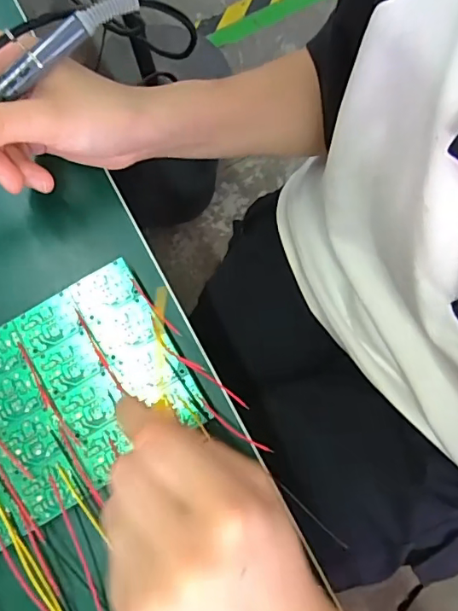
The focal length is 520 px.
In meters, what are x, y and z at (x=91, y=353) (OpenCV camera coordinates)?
(-0.075, 0.026, 0.279)

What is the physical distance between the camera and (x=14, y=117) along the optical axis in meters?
0.246

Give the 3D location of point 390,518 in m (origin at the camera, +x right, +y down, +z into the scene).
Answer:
(0.111, 0.146, 0.372)

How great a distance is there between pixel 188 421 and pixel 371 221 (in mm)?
180

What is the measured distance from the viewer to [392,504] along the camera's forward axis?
1.224 ft

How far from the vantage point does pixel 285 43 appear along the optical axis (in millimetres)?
1244

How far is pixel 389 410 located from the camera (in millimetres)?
390

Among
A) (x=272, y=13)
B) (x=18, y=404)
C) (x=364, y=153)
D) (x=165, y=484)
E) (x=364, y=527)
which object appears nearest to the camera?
(x=165, y=484)

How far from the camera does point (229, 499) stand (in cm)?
19.3

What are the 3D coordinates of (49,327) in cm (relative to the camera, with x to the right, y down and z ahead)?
(-9.9, 1.2, 28.3)

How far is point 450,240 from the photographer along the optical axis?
26.6 centimetres

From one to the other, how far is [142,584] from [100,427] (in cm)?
9.9

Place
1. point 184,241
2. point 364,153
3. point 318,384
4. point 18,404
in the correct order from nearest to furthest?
point 18,404, point 364,153, point 318,384, point 184,241

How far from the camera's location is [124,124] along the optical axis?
0.276m

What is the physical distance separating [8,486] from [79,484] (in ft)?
0.120

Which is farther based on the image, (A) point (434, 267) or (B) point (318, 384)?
(B) point (318, 384)

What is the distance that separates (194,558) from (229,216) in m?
0.962

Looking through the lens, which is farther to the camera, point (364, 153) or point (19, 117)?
point (364, 153)

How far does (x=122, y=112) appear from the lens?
272 millimetres

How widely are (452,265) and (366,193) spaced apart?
0.288ft

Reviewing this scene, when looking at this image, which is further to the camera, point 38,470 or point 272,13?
point 272,13

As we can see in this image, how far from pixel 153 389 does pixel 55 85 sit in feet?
0.548

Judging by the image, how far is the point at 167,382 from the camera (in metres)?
0.275
